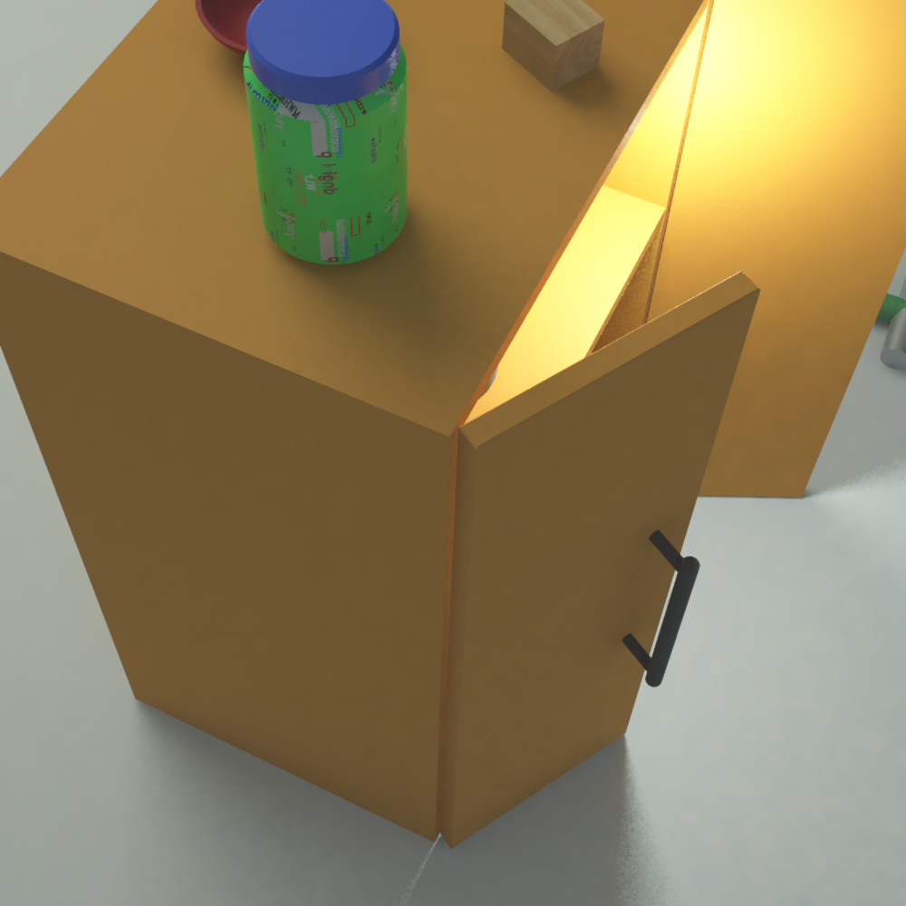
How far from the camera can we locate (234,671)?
100.0 cm

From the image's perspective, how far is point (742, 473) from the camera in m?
1.227

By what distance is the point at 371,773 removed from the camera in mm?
1034

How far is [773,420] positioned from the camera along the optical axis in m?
1.163

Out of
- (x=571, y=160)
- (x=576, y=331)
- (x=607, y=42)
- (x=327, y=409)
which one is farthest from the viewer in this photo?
(x=576, y=331)

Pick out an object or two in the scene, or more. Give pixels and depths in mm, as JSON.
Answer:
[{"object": "jar", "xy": [328, 125], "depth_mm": 615}]

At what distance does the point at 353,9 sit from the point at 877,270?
51.4cm

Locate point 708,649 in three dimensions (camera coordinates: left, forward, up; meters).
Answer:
(-0.202, 1.182, -0.155)

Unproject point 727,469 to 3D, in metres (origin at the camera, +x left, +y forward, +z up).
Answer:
(-0.224, 1.223, -0.014)

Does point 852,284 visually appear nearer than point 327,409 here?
No

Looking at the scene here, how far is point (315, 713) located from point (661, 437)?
1.172ft

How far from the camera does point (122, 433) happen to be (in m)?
0.790

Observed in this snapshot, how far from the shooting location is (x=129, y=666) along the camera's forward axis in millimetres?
1093

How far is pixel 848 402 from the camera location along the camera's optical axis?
1.316 m

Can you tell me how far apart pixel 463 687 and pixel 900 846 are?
1.429 feet

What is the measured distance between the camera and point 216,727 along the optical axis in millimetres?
1111

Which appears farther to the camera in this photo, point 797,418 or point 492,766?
point 797,418

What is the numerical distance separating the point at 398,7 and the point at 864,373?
0.690 metres
